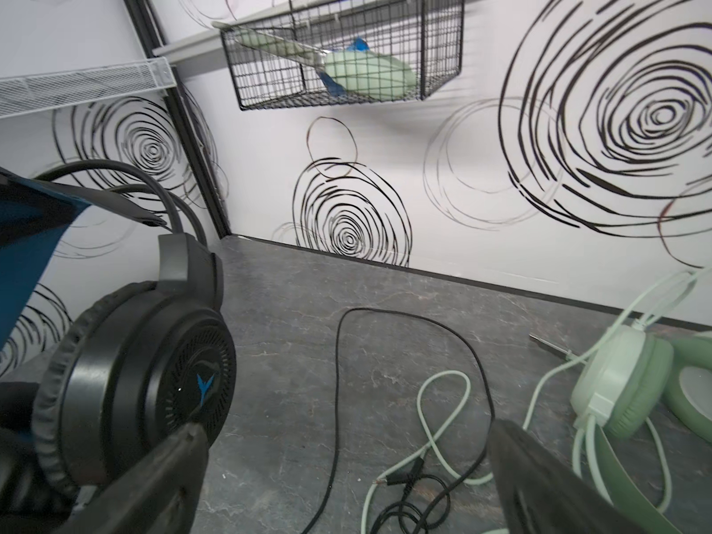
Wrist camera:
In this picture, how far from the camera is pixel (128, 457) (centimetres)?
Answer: 12.9cm.
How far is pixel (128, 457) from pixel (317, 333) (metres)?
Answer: 0.358m.
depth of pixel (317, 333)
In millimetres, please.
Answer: 484mm.
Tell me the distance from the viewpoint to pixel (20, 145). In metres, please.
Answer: 0.522m.
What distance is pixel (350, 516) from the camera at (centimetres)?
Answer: 28.4cm.
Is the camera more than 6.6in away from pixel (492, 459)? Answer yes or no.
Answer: No.
